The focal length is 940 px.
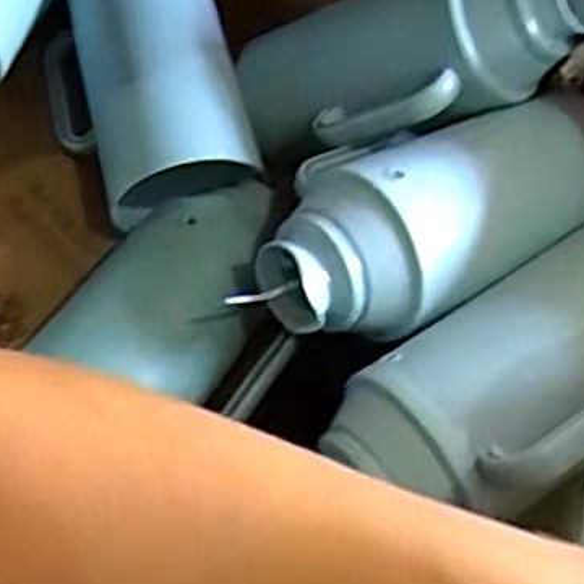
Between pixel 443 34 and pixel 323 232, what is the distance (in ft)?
0.74

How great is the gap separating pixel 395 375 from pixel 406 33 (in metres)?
0.33

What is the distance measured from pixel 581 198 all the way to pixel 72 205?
0.48m

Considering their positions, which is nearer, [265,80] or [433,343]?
[433,343]

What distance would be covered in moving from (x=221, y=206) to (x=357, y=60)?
0.645 ft

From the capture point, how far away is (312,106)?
932mm

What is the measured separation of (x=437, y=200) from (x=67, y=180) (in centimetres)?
39.3

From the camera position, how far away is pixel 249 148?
88.4cm

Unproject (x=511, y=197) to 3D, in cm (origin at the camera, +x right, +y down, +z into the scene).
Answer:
(17.8, -7.8, 78.7)

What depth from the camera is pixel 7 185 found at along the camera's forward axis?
0.94 metres

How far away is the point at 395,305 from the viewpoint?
2.471ft

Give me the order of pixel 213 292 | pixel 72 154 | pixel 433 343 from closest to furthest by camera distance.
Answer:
1. pixel 433 343
2. pixel 213 292
3. pixel 72 154

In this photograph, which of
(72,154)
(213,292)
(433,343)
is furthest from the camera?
(72,154)

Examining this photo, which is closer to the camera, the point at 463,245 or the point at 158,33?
the point at 463,245

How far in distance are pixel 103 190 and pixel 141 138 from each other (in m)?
0.08

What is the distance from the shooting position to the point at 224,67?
0.85 meters

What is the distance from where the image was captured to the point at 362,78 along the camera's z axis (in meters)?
0.89

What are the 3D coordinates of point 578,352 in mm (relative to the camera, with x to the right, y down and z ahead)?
(201, 42, 694)

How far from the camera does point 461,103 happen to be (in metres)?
0.86

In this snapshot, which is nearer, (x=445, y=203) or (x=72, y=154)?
(x=445, y=203)

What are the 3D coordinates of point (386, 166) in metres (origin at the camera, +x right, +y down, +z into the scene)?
(0.074, -0.100, 0.750)

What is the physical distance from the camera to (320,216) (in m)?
0.75

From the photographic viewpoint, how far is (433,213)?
0.75m
